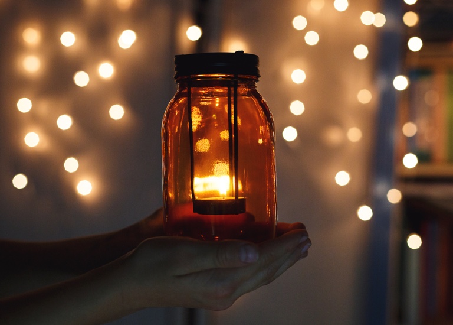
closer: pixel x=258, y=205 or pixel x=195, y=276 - Pixel x=195, y=276
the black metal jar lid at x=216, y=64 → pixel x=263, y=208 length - 15 centimetres
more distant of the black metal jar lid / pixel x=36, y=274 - Pixel x=36, y=274
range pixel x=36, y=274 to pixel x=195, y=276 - 26 centimetres
